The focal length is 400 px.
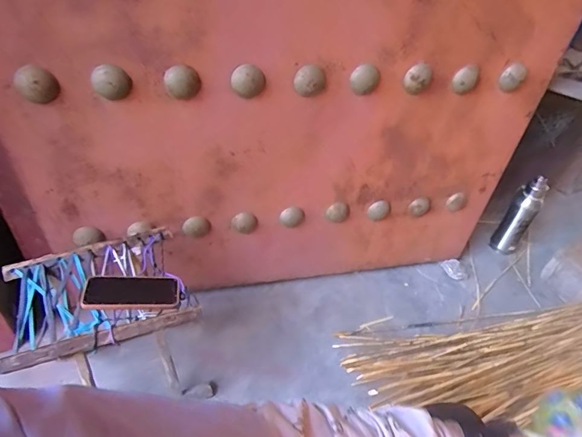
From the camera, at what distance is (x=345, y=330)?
3.551ft

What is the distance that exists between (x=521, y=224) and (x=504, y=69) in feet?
1.979

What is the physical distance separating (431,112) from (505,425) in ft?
2.294

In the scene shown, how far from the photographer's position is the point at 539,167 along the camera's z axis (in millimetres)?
1255

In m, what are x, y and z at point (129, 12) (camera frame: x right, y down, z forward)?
(-0.261, -0.333, 0.654)

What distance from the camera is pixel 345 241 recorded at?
3.648 ft

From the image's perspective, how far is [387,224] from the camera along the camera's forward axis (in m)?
1.111

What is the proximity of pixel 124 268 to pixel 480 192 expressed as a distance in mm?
923

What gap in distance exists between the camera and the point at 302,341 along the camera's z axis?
1.039 meters

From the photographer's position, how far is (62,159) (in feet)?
2.592

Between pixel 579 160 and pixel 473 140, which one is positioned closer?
pixel 473 140

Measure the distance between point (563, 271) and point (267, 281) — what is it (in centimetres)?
90.8

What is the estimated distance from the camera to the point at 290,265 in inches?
44.08

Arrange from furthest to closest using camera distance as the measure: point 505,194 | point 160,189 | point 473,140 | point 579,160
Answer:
point 579,160
point 505,194
point 473,140
point 160,189

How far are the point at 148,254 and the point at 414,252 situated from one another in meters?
0.769

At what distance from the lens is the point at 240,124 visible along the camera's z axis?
0.805 meters

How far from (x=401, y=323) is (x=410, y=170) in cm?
42.7

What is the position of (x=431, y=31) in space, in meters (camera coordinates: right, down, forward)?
(0.264, -0.353, 0.759)

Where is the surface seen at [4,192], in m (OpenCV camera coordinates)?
(-0.568, -0.052, 0.801)

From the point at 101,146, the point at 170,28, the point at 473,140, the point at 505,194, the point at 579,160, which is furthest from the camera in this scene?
the point at 579,160

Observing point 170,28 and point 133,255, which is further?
point 133,255

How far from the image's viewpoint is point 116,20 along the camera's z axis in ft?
2.136

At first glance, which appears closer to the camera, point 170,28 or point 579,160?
point 170,28
